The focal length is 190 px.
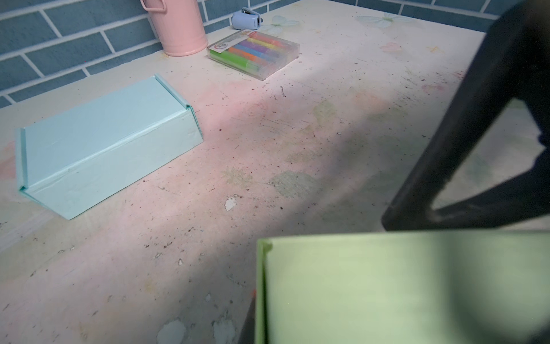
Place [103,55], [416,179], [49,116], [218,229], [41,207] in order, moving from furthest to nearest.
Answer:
1. [103,55]
2. [49,116]
3. [41,207]
4. [218,229]
5. [416,179]

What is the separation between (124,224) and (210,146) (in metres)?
0.114

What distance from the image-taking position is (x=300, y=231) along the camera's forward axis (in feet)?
0.536

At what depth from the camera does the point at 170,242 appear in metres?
0.166

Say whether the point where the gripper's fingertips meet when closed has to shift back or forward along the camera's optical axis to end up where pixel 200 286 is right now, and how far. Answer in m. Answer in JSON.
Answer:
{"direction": "forward", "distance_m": 0.051}

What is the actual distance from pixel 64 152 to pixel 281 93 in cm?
25.2

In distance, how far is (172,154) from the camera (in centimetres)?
21.8

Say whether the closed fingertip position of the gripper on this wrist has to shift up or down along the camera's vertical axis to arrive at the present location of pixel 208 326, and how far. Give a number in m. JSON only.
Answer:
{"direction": "down", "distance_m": 0.036}

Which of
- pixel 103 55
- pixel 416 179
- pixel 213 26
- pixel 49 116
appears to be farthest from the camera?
pixel 213 26

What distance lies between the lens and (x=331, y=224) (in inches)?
6.50

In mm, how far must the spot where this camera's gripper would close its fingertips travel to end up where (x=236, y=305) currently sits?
54

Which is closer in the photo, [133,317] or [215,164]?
[133,317]

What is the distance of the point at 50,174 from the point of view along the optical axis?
0.162 metres

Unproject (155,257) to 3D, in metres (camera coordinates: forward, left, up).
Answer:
(0.160, 0.093, -0.054)

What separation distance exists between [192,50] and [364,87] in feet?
1.080

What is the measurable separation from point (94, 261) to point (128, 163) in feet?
0.281

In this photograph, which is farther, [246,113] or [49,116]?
[49,116]

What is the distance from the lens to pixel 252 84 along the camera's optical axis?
30.6 centimetres

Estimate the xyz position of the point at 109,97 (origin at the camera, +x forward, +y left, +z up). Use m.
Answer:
(0.228, 0.186, 0.100)

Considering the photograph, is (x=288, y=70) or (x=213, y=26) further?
(x=213, y=26)

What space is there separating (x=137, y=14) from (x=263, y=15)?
0.285m

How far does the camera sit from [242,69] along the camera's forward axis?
326mm

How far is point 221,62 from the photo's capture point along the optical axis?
1.158ft

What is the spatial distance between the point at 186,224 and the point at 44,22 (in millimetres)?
441

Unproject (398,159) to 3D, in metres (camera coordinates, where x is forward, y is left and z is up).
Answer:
(0.200, -0.136, 0.028)

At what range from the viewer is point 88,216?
187 millimetres

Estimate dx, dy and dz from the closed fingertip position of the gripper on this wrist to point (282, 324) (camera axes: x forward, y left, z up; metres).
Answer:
(-0.055, -0.004, 0.025)
